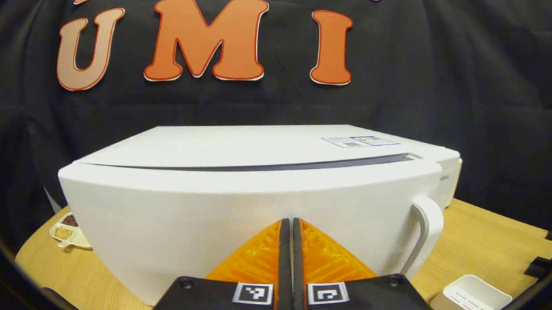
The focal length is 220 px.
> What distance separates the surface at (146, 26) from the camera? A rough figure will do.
48 cm
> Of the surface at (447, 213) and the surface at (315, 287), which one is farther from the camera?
The surface at (447, 213)
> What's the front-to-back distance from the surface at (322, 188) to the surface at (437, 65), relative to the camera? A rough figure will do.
62 cm
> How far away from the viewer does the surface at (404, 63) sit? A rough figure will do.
76 cm
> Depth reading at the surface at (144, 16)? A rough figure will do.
47 cm
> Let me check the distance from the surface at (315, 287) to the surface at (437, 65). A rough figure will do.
117 cm
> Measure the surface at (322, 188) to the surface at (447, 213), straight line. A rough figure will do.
53 cm
